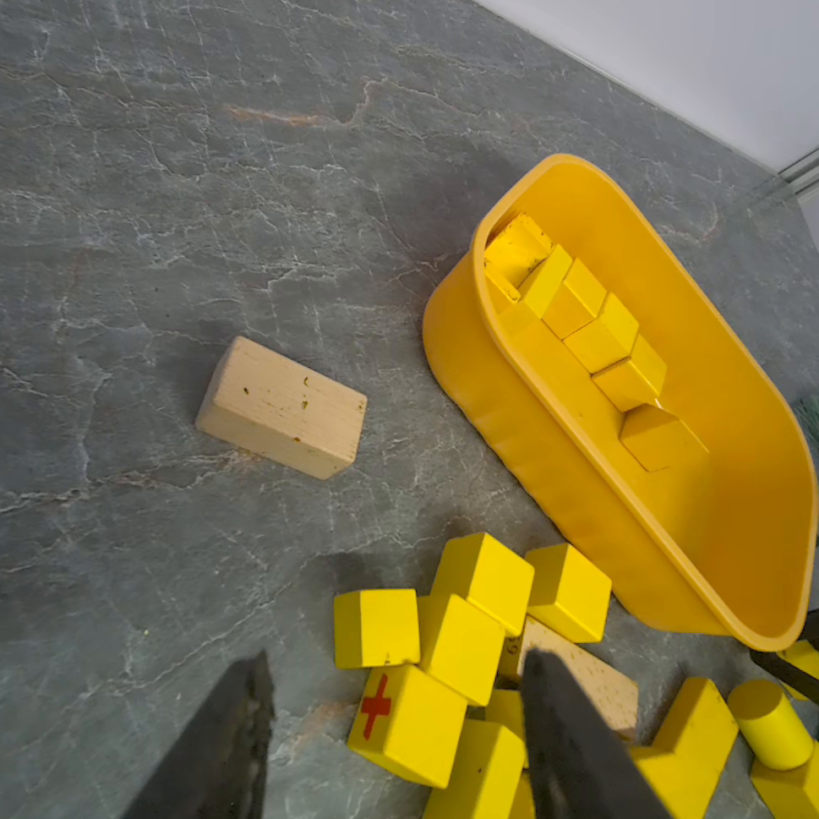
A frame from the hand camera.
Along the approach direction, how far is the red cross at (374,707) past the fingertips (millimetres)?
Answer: Close to 74 mm.
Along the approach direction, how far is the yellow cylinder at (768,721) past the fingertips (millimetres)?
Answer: Close to 128 mm.
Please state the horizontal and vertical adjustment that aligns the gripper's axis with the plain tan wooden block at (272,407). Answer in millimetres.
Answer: Shift 42 mm to the left and 23 mm down.
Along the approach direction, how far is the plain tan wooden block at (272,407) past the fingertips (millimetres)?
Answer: Close to 125 mm.
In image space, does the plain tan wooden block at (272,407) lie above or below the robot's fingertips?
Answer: In the picture, the plain tan wooden block at (272,407) is above the robot's fingertips.
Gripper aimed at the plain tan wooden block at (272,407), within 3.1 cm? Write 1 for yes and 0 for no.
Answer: 0
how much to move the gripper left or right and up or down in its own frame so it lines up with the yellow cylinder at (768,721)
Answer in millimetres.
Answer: To line the gripper up with the yellow cylinder at (768,721) in its own frame, it should move 205 mm to the right and 207 mm down.
